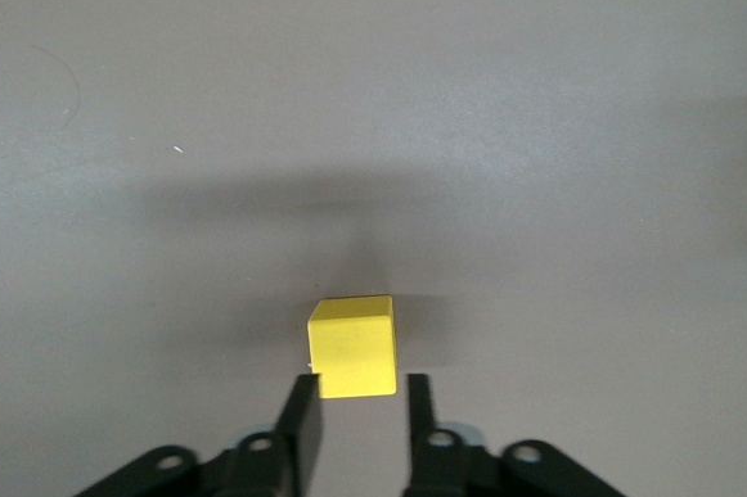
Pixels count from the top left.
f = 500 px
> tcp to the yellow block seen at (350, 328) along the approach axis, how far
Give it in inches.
Something like 5 in.
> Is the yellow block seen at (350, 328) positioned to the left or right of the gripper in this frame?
Should be left.
